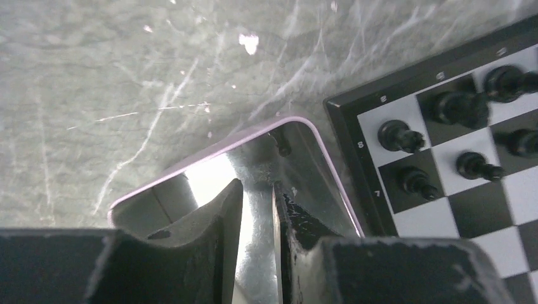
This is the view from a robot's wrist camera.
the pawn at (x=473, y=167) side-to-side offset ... 118mm to the right.
